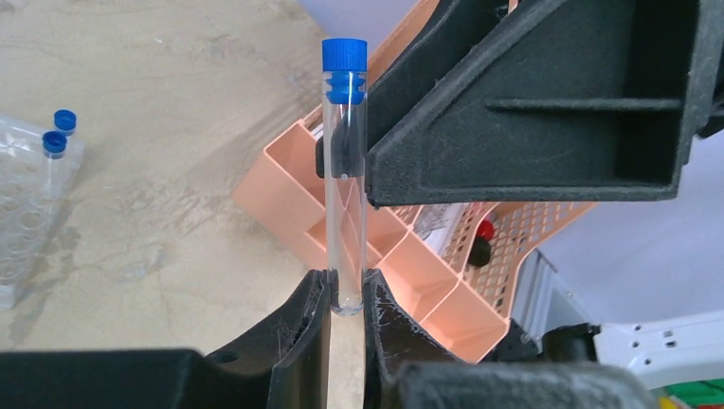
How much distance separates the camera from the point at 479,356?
0.456 m

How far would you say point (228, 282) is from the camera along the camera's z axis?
38.8 cm

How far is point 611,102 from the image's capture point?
10.0cm

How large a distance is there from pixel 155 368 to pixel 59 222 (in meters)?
0.376

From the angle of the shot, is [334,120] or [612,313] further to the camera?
[612,313]

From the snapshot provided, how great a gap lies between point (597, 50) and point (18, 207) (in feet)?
1.292

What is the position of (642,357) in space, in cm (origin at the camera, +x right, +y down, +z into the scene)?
(27.7, 15.1, 38.9)

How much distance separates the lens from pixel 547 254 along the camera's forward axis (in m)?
0.739

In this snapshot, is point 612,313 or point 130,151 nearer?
point 130,151

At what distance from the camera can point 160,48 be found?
473mm

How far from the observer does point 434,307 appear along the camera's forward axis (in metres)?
0.446

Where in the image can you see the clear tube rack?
(5, 211)

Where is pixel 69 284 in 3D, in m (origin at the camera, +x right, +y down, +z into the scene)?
(-0.226, 0.062, 0.314)

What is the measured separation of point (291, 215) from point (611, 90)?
33.3 centimetres

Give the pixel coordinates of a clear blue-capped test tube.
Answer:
[345, 168]

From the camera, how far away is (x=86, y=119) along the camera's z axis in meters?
0.384

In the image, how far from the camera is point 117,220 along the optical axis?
35.7 centimetres

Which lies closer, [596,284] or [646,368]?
[646,368]
